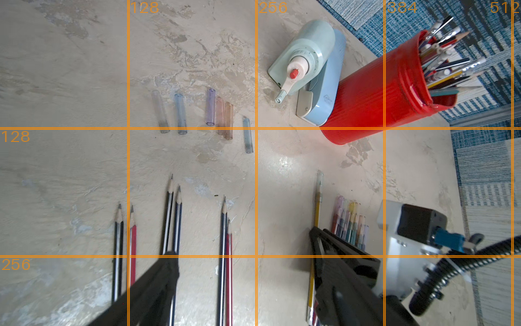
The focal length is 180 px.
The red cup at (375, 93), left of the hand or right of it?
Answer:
Right
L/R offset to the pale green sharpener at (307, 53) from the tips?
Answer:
Right: 7.2 centimeters
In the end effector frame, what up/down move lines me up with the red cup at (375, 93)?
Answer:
Up: 5.1 centimeters
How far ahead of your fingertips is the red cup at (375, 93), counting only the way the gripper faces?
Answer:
19.3 centimeters
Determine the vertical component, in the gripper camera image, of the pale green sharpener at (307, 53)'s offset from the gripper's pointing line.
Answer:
Up: 9.5 centimeters
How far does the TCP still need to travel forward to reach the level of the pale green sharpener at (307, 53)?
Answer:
20.4 centimeters
